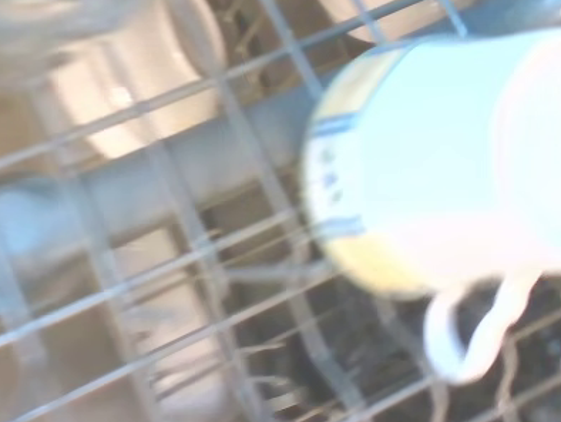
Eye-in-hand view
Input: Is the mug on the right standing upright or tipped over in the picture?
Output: It appears tipped sideways
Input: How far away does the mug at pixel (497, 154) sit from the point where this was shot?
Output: ~215 millimeters
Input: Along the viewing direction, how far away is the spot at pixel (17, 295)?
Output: ~293 millimeters
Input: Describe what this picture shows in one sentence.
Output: A blurry close-up shows a pale mug with a handle on a wire rack, with more light-coloured items visible beneath the wires.
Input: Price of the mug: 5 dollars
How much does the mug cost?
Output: The mug costs 5 dollars.
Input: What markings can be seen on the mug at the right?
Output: It has blue lines and yellowish areas on a pale background.
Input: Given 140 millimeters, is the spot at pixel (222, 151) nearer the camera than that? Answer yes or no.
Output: No
